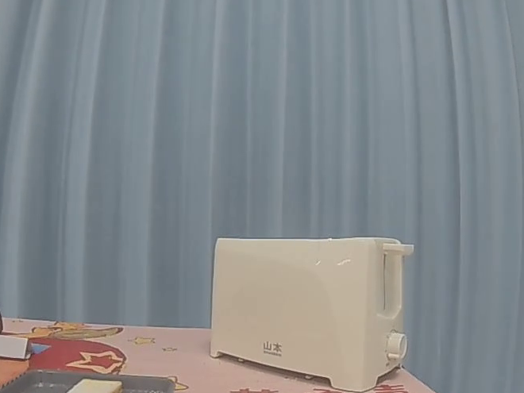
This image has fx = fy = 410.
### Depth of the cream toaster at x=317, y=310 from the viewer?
~17.2 in

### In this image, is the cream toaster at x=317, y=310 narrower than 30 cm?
yes

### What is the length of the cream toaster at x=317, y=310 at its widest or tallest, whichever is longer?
~9.4 in

